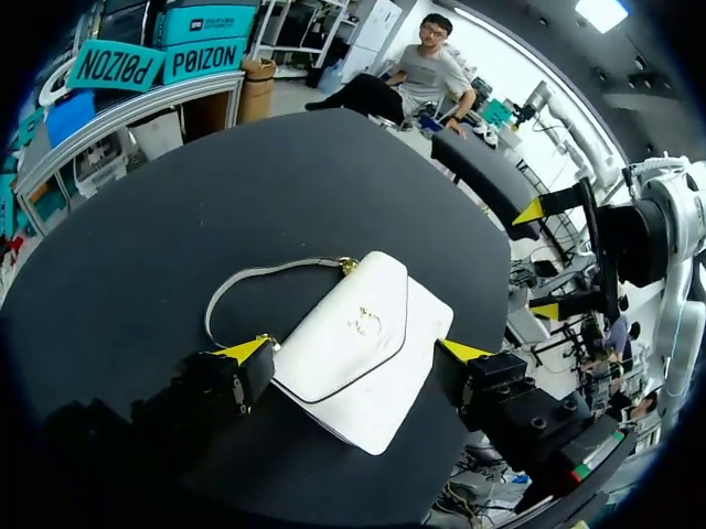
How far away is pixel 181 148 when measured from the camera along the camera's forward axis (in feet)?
1.01

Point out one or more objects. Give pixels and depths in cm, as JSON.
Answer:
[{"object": "bag", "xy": [370, 347], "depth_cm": 21.0}]

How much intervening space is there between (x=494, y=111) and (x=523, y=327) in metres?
3.84

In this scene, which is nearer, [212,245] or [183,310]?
[183,310]

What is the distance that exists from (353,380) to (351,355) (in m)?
0.02

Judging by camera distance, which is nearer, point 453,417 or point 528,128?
point 453,417

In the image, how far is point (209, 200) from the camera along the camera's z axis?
0.931 ft

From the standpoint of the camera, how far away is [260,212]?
30.9 centimetres

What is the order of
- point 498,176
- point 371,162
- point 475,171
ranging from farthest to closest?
point 498,176, point 475,171, point 371,162

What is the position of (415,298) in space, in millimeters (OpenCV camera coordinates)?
(74, 42, 267)

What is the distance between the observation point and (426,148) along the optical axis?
286.0 centimetres

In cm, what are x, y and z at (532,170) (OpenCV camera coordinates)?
(350.4, -179.6, 329.4)

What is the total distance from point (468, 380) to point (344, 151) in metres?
0.50

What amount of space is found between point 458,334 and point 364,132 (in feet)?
1.82

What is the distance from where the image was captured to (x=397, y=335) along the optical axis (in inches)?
8.95

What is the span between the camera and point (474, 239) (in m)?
0.51

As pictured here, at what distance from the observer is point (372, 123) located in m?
0.64

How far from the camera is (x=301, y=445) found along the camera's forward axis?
0.18 metres
